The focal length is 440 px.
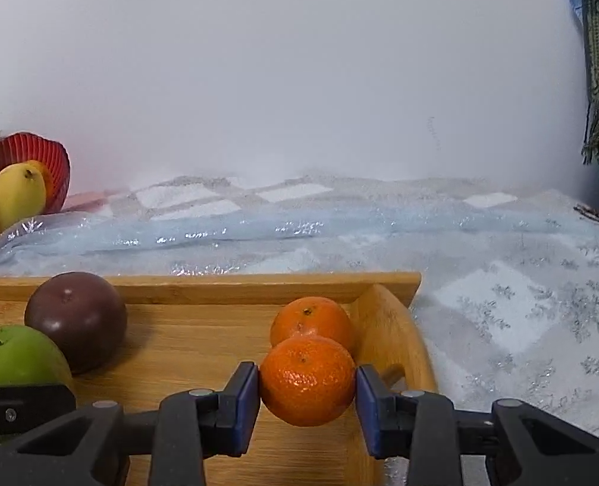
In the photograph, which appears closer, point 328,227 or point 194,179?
point 328,227

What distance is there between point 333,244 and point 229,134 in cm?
31.7

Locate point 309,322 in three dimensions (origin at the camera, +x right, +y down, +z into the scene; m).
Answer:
(0.005, 0.038, 0.210)

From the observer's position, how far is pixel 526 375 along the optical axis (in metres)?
0.215

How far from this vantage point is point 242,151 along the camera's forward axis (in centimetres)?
62.6

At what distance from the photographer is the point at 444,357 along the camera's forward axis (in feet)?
0.770

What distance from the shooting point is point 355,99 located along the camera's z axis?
22.62 inches

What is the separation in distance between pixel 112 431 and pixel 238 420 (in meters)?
0.032

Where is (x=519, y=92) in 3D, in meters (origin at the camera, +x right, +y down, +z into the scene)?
(0.301, -0.212, 0.533)

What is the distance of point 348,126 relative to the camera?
1.942ft

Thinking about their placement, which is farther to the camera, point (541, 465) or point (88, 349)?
point (88, 349)

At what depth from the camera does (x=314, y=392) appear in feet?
0.409

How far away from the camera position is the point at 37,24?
1.829 ft

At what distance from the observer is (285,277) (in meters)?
0.277

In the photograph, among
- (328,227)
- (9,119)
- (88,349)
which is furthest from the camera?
(9,119)

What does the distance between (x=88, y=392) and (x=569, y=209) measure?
0.506 meters

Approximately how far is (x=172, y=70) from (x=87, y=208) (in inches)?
8.93

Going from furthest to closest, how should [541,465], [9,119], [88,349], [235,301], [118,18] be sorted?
[9,119]
[118,18]
[235,301]
[88,349]
[541,465]

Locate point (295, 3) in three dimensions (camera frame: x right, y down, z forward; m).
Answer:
(-0.007, -0.316, 0.524)

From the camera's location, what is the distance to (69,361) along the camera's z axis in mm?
218

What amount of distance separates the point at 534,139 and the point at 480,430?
59.0 centimetres

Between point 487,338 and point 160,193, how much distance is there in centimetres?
44.8

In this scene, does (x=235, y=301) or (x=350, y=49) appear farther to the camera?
(x=350, y=49)
